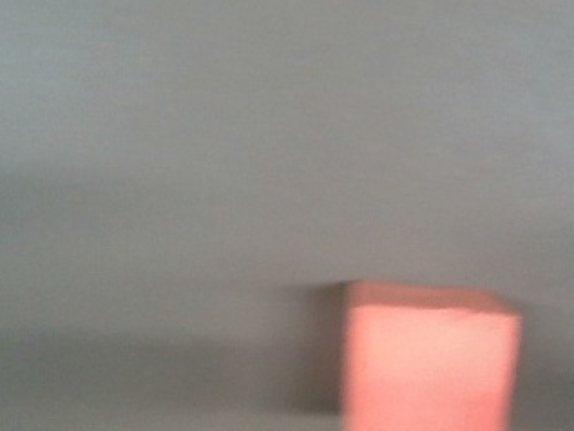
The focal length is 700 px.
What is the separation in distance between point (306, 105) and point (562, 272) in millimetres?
138

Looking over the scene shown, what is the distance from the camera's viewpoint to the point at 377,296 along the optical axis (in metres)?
0.28

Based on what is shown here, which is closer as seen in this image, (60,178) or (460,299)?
(460,299)

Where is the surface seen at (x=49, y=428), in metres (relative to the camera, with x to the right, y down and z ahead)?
(-0.108, 0.099, 0.335)

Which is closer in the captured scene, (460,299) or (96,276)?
(460,299)

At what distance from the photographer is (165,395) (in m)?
0.33

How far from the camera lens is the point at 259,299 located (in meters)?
0.32

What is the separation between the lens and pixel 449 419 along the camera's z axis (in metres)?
0.26

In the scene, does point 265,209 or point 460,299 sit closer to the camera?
point 460,299

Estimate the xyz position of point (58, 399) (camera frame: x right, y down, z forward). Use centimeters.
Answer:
(-10.3, 8.5, 33.3)

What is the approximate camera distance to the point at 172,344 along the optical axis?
12.87 inches

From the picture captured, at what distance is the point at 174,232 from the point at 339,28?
115 millimetres

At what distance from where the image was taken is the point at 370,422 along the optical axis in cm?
25.9

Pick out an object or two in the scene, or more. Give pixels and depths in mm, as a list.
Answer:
- orange block (431, 373): 256 mm

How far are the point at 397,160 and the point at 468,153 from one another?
0.03 meters

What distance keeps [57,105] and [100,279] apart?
0.08m

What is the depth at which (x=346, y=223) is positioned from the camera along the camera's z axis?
0.32 m

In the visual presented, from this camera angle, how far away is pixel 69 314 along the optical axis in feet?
1.08
